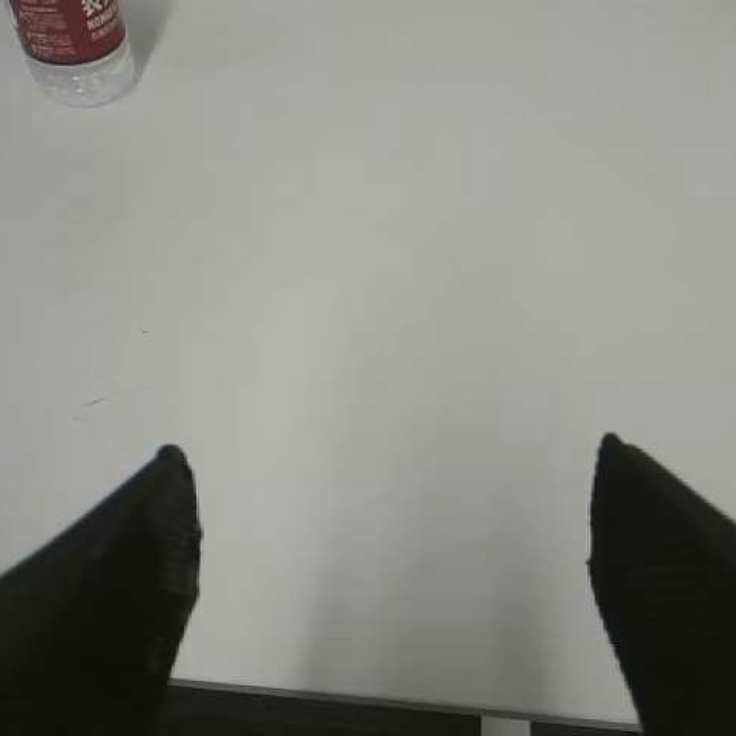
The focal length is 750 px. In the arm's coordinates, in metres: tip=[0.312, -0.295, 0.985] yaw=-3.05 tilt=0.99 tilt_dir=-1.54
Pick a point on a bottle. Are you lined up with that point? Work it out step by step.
Bottle: pixel (74, 39)
Spot straight below the gripper: (334, 700)
Offset right in the picture: about -0.166 m
Offset up in the picture: about 0.354 m
Picture right, in the arm's axes = (cos(yaw), sin(yaw)) = (cos(-3.05), sin(-3.05)) = (-0.996, -0.091)
Picture up, in the arm's axes = (-sin(yaw), cos(yaw)) = (0.091, -0.996)
Move = offset right * picture right + offset up * picture up = -0.166 * (-0.996, -0.091) + 0.354 * (0.091, -0.996) = (0.198, -0.337) m
Target = tip + move = (0.312, -0.295) + (0.198, -0.337) = (0.510, -0.632) m
Length of the move = sqrt(0.198^2 + (-0.337)^2) = 0.391 m
Lined up (within 0.02 m)? 0.391 >= 0.02, so no
